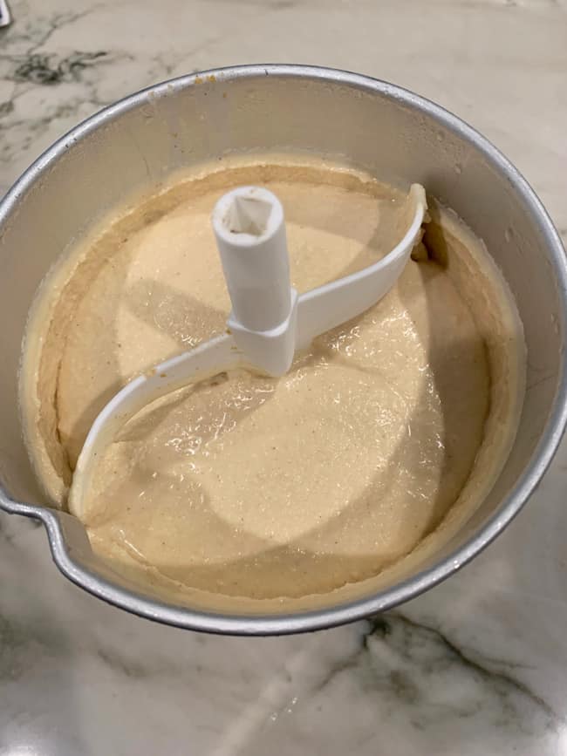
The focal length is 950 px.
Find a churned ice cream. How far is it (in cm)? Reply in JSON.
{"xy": [293, 431], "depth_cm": 30.8}
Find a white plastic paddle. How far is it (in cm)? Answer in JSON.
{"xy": [252, 312], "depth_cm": 26.8}
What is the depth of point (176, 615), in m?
0.247
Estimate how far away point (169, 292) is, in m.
0.330
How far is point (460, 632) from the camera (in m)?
0.300
